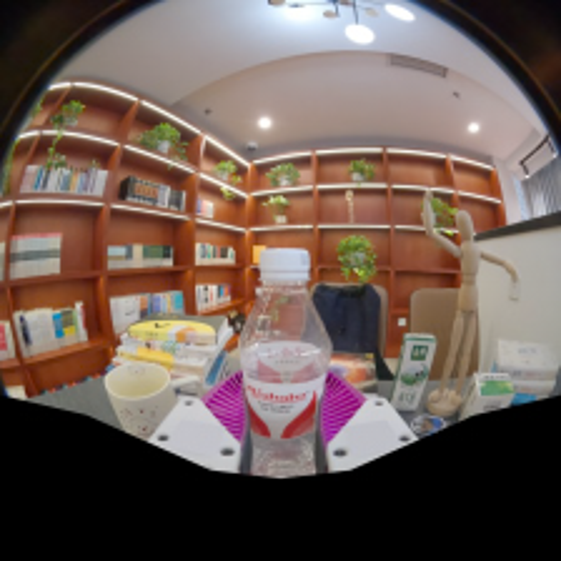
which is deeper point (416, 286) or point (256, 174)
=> point (256, 174)
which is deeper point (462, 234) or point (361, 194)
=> point (361, 194)
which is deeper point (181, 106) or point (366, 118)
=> point (366, 118)
